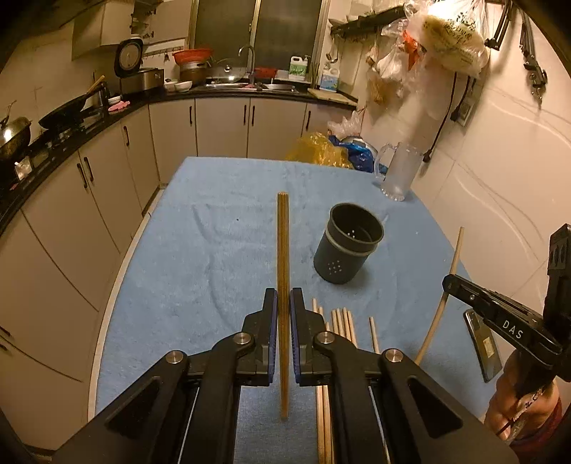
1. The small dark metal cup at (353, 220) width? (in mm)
The small dark metal cup at (353, 220) is roughly 68 millimeters across.
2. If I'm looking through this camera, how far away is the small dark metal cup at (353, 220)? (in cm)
Relative to the camera, the small dark metal cup at (353, 220) sits at a depth of 32.1 centimeters.
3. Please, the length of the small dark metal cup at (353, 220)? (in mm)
The span of the small dark metal cup at (353, 220) along its longest direction is 122 millimeters.
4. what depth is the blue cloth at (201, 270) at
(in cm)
The depth of the blue cloth at (201, 270) is 31.1 centimeters.
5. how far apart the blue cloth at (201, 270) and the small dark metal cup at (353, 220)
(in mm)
From the blue cloth at (201, 270) to the small dark metal cup at (353, 220) it is 242 millimeters.
